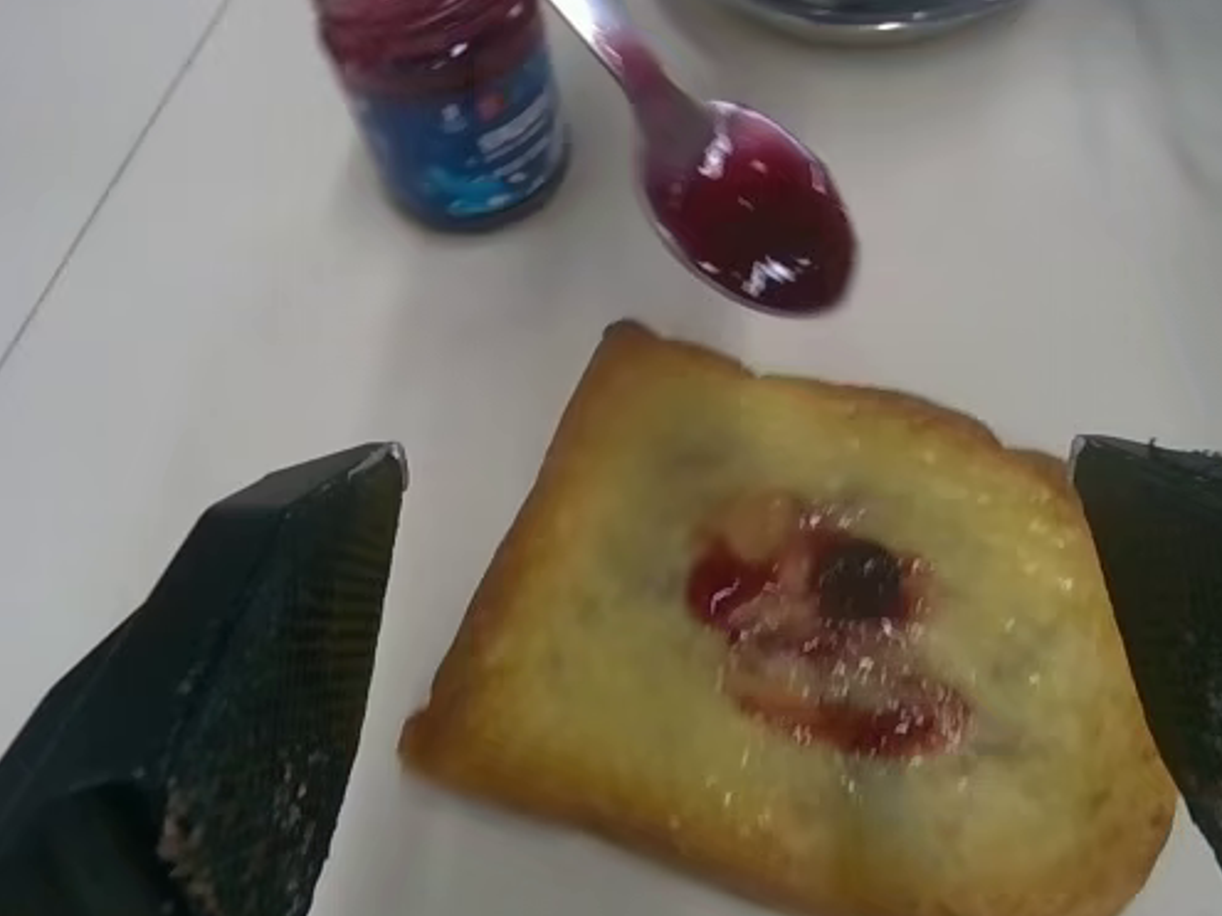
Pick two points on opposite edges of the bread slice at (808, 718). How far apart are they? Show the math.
True span ~ 10.7 cm
Endpoints: (746, 893), (924, 401)
Span in pixels = sqrt((924 - 746)**2 + (893 - 401)**2) = 523 px
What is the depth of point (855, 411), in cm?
21.7
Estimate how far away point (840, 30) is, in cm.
30.4
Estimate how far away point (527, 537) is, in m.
0.209
